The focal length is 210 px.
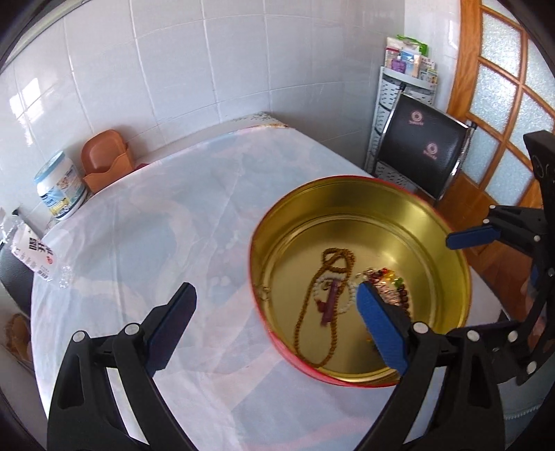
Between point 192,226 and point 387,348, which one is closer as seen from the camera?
point 387,348

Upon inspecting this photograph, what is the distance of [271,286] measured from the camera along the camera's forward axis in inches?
10.75

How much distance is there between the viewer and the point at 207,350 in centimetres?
22.1

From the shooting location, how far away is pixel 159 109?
0.487 metres

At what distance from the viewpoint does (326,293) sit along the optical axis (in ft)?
0.854

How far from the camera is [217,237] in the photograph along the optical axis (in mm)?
332

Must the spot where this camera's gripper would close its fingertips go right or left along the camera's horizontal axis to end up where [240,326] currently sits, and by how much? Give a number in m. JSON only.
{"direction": "left", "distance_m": 0.043}

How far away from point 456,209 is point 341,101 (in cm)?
94.2

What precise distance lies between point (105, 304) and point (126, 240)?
5.25 inches

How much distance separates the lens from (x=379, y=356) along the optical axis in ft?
0.654

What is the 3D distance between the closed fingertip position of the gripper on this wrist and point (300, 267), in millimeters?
164

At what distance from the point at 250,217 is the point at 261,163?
0.162 metres

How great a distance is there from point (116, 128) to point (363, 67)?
1.057m

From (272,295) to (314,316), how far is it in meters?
0.061

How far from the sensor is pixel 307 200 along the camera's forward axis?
295 mm

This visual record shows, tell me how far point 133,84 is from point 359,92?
980 millimetres

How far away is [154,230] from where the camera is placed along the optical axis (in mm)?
349

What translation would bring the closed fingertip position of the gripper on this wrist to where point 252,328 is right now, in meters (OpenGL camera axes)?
(-0.027, -0.089, -0.109)

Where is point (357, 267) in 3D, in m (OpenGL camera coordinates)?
(0.115, -0.057, -0.281)

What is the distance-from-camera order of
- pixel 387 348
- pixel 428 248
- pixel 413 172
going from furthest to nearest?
pixel 413 172 > pixel 428 248 > pixel 387 348

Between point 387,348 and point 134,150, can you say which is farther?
point 134,150

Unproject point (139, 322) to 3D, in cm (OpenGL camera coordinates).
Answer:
(-19.6, -13.7, -23.9)

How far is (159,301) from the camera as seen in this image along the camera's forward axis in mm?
262

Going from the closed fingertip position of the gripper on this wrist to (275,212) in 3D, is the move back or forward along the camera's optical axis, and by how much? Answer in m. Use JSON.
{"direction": "forward", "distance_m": 0.122}

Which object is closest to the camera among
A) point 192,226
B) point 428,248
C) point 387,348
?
point 387,348

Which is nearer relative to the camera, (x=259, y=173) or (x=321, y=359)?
(x=321, y=359)

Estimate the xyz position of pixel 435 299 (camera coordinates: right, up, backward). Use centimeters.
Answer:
(23.3, -10.4, -23.1)
